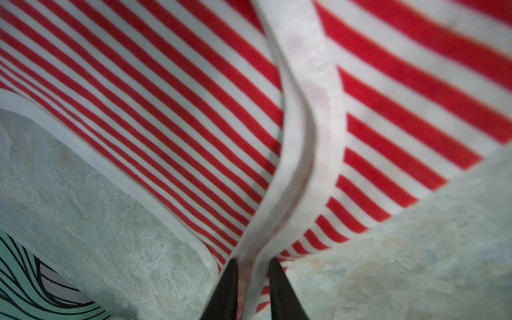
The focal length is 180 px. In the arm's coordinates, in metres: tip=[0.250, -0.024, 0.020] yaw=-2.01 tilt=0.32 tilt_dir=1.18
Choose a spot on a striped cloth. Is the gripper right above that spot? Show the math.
Striped cloth: pixel (155, 77)
Spot straight below the gripper: (255, 253)
Error right in the picture ≈ -0.051 m
Error up in the picture ≈ 0.084 m
Picture right, in the arm's axes = (cos(yaw), sin(yaw)) = (cos(-2.01), sin(-2.01)) = (-0.425, -0.905)
Picture up, in the arm's axes = (-sin(yaw), cos(yaw)) = (0.905, -0.425)
Move = error right · picture right + error up · picture up = -0.051 · (-0.425, -0.905) + 0.084 · (0.905, -0.425) = (0.098, 0.010) m
Goal = tip + move = (0.250, -0.024) + (0.098, 0.010) = (0.348, -0.014) m
Length of the move = √(0.098² + 0.010²) = 0.099 m
Lined up (within 0.02 m)? 0.099 ≥ 0.02, so no
